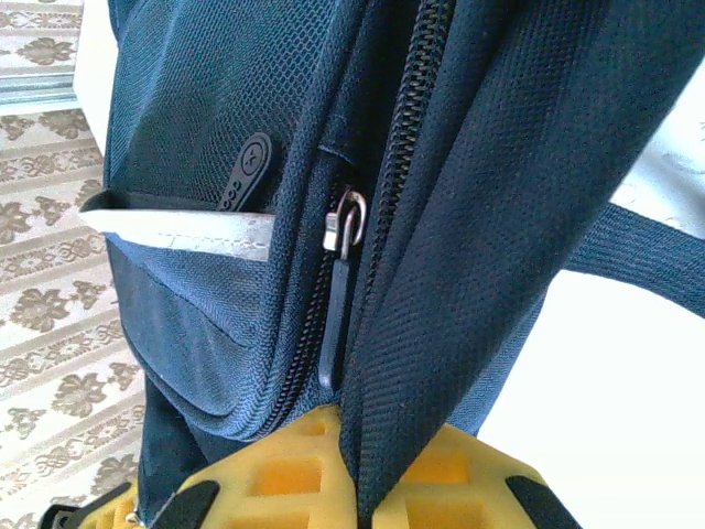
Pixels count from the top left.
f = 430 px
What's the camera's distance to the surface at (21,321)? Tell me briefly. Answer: Somewhere near 62.2 centimeters.
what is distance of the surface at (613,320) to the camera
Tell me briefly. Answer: Looks like 18.4 centimeters.
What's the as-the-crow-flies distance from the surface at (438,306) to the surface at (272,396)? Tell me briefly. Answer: About 5.4 centimeters apart.
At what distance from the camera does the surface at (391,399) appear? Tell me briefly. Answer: Around 6.5 centimeters.
